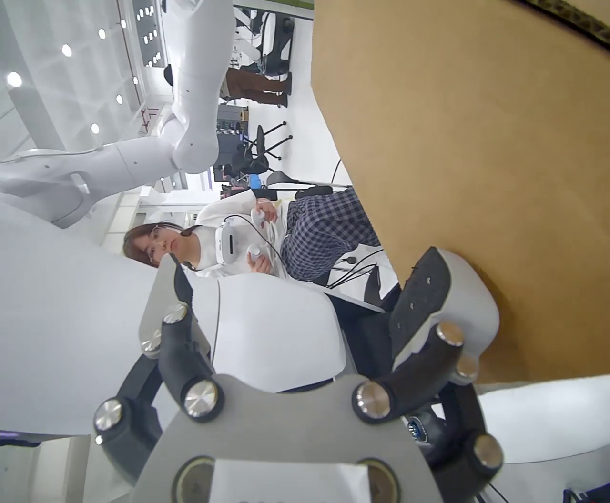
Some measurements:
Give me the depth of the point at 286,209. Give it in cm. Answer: About 97.4 cm
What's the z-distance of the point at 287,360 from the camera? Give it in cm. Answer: About 28.6 cm
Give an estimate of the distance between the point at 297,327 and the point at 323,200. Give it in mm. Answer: About 491 mm
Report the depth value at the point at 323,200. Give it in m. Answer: About 0.730 m
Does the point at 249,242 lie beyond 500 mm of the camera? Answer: Yes
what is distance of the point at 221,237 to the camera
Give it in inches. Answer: About 35.1 in
